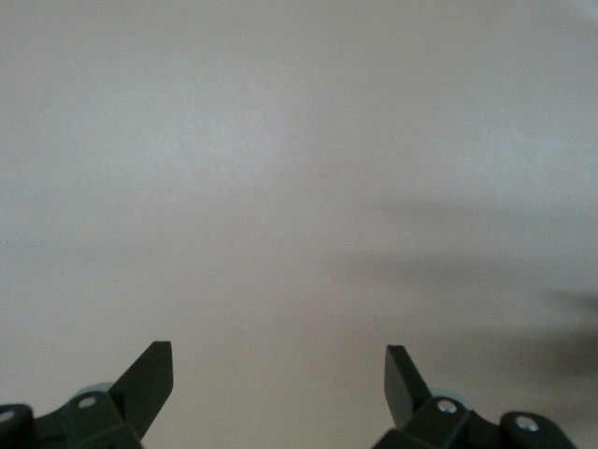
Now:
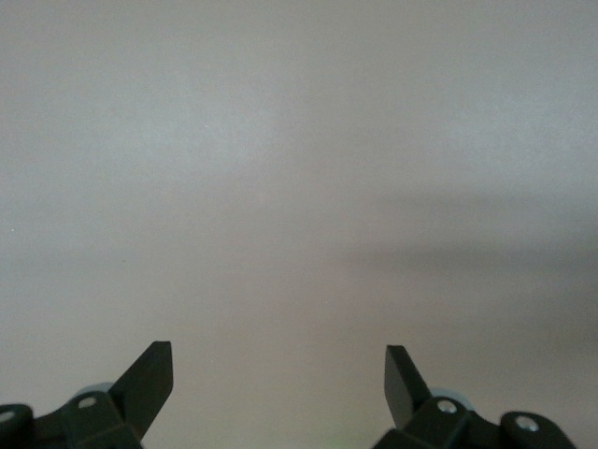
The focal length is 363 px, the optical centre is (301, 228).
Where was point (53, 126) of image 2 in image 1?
[55, 140]
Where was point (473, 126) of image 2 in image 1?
[487, 167]
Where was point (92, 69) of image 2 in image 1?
[99, 85]
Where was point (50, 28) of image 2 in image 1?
[61, 42]
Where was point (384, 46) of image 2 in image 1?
[400, 80]
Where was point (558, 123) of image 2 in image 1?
[574, 170]
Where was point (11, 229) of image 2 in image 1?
[4, 242]
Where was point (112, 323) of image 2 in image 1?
[101, 346]
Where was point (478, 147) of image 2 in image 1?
[492, 189]
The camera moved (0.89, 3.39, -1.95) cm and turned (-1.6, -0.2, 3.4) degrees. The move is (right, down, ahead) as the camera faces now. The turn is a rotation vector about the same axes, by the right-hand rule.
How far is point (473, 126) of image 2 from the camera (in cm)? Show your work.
In image 1: (487, 167)
Lens distortion: small
Corrected for the turn = (487, 167) rotated by (1.6, 0.2, -3.4) degrees = (485, 145)
Disparity in y = 145 - 126 = 19 px
Pixels from centre = 145 - 228 = -83 px
Depth = (focal length * move down - pixels from centre * move ahead) / disparity = (363 * 3.39 - (-83) * (-1.95)) / 19 = (1230.57 - 161.85) / 19 = 1068.72 / 19 = 56.2 cm
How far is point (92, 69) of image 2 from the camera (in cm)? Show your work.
In image 1: (99, 85)
Lens distortion: small
Corrected for the turn = (99, 85) rotated by (1.6, 0.2, -3.4) degrees = (90, 86)
Disparity in y = 86 - 69 = 17 px
Pixels from centre = 86 - 228 = -142 px
Depth = (focal length * move down - pixels from centre * move ahead) / disparity = (363 * 3.39 - (-142) * (-1.95)) / 17 = (1230.57 - 276.9) / 17 = 953.67 / 17 = 56.1 cm
